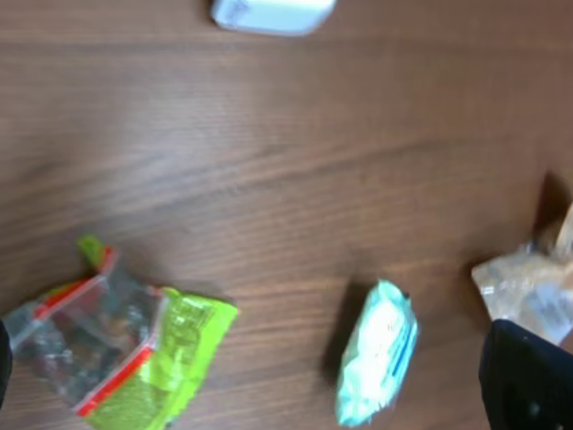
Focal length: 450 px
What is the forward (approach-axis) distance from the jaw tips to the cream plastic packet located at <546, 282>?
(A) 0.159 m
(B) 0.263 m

B

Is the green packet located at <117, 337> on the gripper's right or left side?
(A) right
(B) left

B

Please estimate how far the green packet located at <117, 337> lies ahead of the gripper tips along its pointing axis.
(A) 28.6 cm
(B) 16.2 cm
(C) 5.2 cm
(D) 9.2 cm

B

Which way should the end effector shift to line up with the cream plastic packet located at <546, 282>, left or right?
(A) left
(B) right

B

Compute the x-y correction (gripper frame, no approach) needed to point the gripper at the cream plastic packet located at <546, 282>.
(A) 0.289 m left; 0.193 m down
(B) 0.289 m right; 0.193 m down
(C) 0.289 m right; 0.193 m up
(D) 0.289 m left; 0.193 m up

B

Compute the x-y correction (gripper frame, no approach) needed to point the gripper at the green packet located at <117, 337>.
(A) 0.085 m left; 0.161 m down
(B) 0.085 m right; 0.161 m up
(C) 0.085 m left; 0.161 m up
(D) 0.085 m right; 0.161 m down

A

